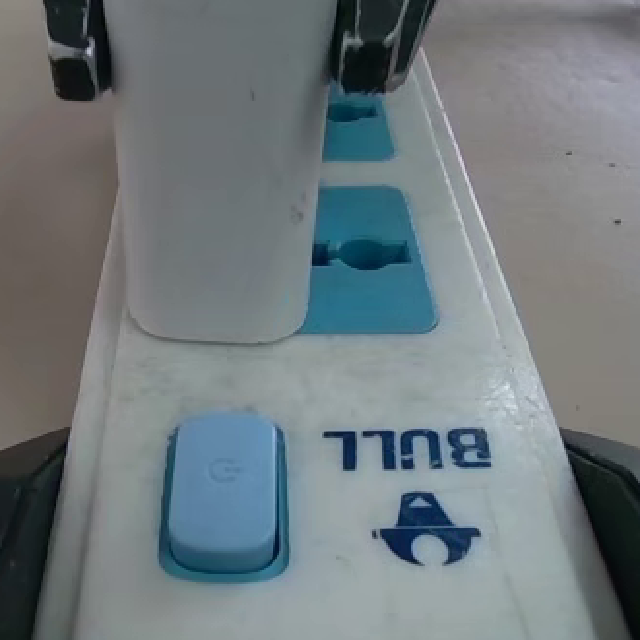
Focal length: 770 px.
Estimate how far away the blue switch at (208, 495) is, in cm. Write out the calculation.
Actual size ≈ 1.2 cm
Endpoints: (168, 493), (284, 499)
Size in pixels = √((284 − 168)² + (499 − 493)²) = 116 px
Depth = focal length × actual size ÷ size in pixels = 770 × 1.2 ÷ 116 = 8.0 cm
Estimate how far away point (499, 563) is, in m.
0.074
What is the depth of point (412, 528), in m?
0.075
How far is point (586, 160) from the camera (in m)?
0.181
